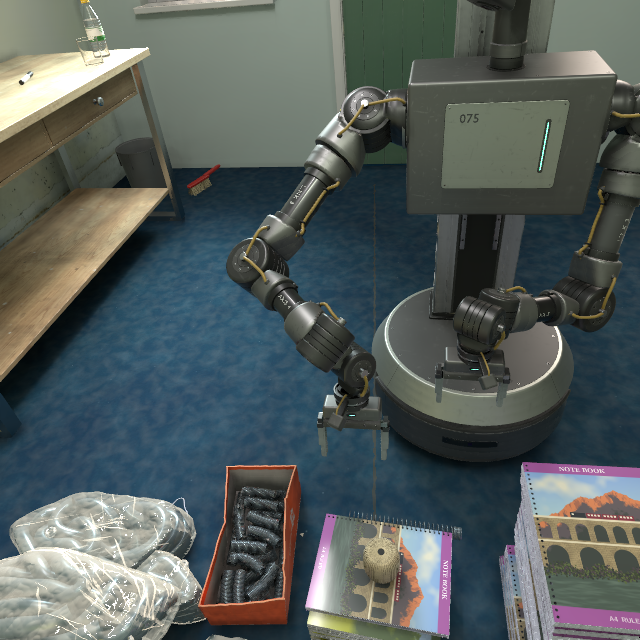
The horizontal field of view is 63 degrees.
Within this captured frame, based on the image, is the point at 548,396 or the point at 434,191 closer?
the point at 434,191

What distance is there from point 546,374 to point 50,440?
1466mm

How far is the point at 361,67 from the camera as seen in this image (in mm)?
2704

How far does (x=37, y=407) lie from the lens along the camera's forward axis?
1.743m

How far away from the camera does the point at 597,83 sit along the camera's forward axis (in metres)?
0.896

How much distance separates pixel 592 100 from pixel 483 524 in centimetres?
96.8

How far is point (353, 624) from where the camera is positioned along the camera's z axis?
1.042m

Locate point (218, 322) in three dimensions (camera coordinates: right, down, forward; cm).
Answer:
(-39.2, 1.0, 201.2)

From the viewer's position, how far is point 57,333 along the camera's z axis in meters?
2.050

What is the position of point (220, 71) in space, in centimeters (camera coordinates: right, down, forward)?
(-54.4, -135.7, 284.4)

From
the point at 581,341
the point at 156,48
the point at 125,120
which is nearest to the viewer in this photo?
the point at 581,341

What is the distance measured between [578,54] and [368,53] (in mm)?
1880

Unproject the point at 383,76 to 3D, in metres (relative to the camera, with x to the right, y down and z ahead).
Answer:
(0.331, -1.269, 2.714)

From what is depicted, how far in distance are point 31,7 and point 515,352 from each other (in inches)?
104.43

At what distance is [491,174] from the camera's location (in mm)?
1029

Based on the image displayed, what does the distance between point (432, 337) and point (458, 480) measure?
0.389 metres

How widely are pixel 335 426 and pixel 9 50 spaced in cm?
243.4

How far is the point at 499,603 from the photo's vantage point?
3.752ft

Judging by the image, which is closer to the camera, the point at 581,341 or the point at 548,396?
the point at 548,396

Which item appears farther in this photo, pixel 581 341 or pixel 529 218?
pixel 529 218

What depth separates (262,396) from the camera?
168.8cm

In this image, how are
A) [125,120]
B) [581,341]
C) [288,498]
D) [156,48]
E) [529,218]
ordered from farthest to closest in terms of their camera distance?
[125,120], [156,48], [529,218], [581,341], [288,498]

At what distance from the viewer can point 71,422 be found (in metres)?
1.676
